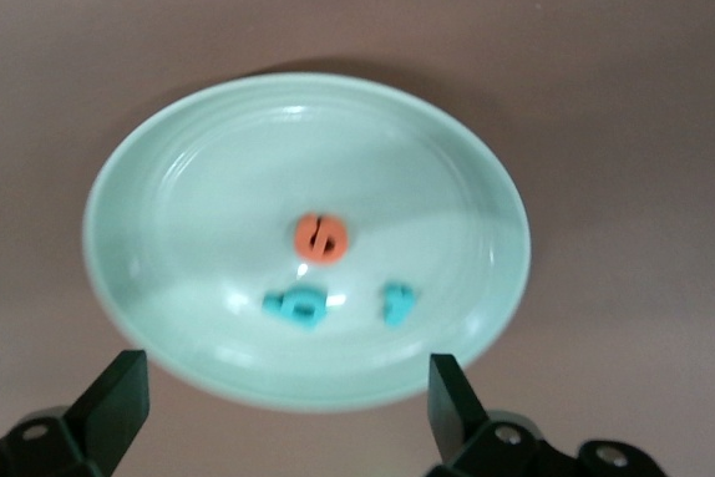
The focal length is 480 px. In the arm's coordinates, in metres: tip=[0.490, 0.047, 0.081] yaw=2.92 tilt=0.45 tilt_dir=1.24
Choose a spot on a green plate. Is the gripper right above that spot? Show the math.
Green plate: at (203, 273)
Going straight down, the gripper lands at: (307, 228)
Error right in the image ≈ -0.056 m
Error up in the image ≈ -0.031 m
Image right, in the arm's axes = (cos(yaw), sin(yaw)) = (cos(2.92), sin(2.92)) = (-0.976, 0.220)
Image up, in the arm's axes = (-sin(yaw), cos(yaw)) = (-0.220, -0.976)
Move = error right × image right + error up × image up = -0.056 × (-0.976, 0.220) + (-0.031) × (-0.220, -0.976) = (0.061, 0.018) m
New position = tip + move = (0.490, 0.047) + (0.061, 0.018) = (0.551, 0.065) m
Length of the move = √(0.061² + 0.018²) = 0.064 m
Lined up (within 0.02 m)? 0.064 ≥ 0.02, so no
